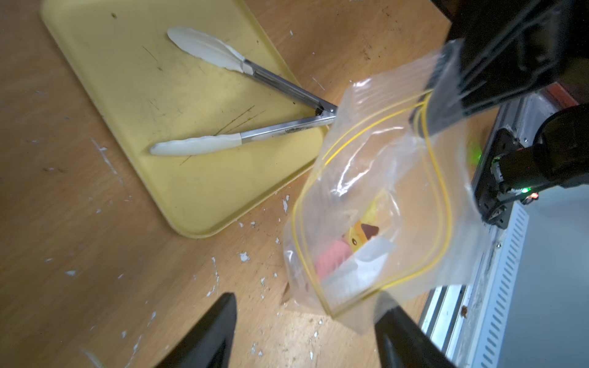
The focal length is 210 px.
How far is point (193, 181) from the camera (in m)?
0.231
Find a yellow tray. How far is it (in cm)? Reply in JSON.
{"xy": [128, 95], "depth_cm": 23.2}
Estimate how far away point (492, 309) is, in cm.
30.9
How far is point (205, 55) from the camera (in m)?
0.267
